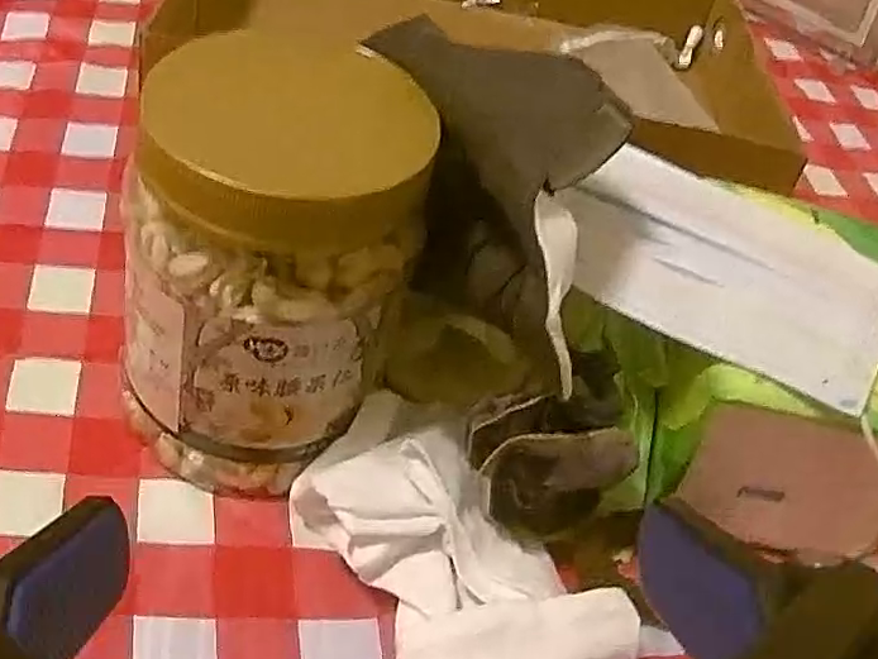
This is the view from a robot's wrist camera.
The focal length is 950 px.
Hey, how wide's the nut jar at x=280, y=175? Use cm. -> Roughly 8.5 cm.
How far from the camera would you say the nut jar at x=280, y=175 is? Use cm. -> 25.3 cm or so.
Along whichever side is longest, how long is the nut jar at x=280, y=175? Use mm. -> About 158 mm.
